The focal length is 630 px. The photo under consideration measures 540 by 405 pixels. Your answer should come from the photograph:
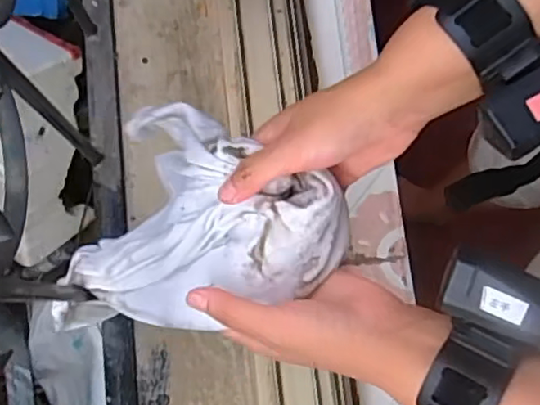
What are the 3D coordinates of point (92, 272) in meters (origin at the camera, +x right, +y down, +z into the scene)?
(-0.124, 0.049, 0.436)

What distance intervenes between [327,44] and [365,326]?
0.337 meters

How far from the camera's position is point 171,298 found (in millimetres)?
411

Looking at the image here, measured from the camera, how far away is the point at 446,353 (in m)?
0.329

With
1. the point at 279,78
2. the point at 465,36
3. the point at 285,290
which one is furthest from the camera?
the point at 279,78

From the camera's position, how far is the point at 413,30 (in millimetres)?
339

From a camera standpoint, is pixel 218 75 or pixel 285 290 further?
pixel 218 75

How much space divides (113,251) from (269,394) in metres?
0.195

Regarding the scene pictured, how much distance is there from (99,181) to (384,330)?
33.1 cm

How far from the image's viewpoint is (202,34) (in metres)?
0.607

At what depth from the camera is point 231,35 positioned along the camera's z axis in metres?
0.586

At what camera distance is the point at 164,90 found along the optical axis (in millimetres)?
595

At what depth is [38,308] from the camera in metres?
2.017

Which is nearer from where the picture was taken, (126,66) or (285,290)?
(285,290)

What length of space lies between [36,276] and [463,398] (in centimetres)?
191.1

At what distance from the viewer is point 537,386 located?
318 mm

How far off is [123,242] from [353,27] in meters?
0.323

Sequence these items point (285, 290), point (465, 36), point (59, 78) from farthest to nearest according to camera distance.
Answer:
1. point (59, 78)
2. point (285, 290)
3. point (465, 36)

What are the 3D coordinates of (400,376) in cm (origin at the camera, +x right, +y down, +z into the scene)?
(6.9, 9.2, 34.1)

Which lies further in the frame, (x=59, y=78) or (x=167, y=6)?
(x=59, y=78)

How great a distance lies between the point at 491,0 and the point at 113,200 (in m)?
0.375

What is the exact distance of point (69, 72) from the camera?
1.560 meters

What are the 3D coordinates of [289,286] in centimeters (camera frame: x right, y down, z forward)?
(1.1, 5.1, 38.2)
